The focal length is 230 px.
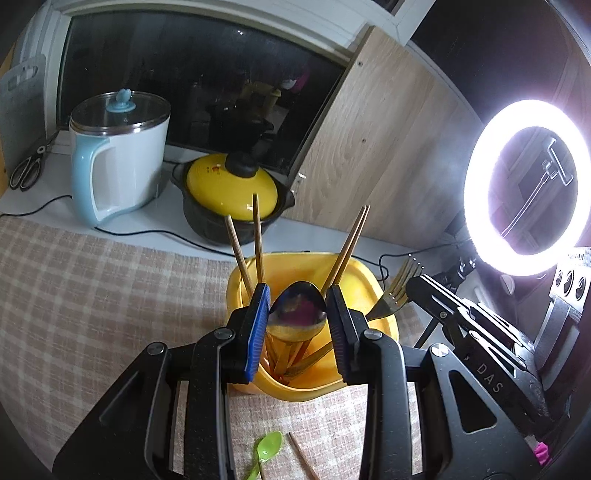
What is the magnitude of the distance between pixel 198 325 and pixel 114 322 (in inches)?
4.24

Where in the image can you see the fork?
[397,292]

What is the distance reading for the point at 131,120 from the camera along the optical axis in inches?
8.24

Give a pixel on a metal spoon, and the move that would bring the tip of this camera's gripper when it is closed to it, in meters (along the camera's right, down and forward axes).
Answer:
[297, 317], offset (0.001, 0.008, -0.017)

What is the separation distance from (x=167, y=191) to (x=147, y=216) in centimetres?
7.4

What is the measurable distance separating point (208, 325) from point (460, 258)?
1.198ft

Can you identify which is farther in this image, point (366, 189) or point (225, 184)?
point (366, 189)

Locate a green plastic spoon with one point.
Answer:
(266, 455)

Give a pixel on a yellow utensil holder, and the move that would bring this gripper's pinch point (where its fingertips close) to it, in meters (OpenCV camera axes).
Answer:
[354, 269], offset (0.060, 0.000, 0.097)

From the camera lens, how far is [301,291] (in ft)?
0.39

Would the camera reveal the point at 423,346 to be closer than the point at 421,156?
Yes

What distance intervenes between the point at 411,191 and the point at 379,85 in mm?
269

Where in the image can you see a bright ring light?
(524, 185)

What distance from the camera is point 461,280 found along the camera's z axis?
0.28 m

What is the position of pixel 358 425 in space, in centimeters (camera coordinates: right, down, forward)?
(8.5, 26.3, 22.4)

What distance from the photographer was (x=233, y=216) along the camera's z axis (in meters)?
0.29

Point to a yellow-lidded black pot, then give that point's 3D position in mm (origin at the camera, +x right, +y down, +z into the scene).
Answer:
[232, 191], at (-85, -57, 292)

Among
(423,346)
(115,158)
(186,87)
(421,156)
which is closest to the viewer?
(115,158)

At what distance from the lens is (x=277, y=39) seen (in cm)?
30.0

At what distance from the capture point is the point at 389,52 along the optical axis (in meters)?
0.27

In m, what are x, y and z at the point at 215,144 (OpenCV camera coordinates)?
(-0.174, -0.196, 0.446)

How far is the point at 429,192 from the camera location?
508mm

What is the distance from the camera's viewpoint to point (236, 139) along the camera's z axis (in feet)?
1.47
